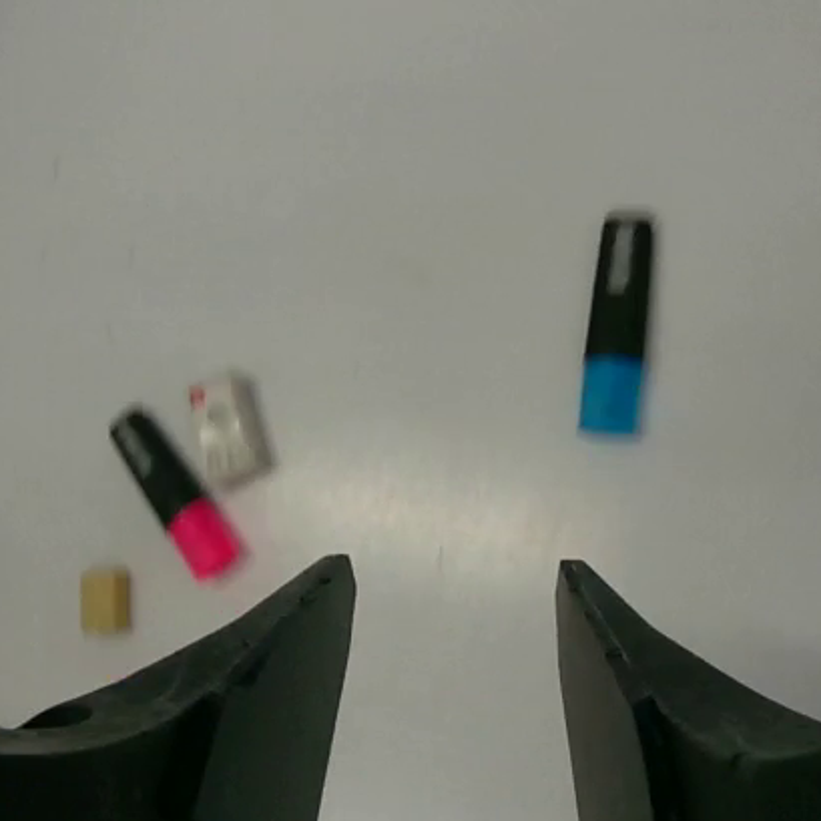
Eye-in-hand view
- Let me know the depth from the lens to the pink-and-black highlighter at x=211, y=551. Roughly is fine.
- 40 centimeters.
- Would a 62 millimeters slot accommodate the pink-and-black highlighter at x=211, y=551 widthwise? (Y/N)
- Y.
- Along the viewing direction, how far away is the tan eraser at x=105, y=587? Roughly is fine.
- 42 centimeters.
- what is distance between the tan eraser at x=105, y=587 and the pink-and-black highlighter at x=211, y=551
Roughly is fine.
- 7 centimeters.
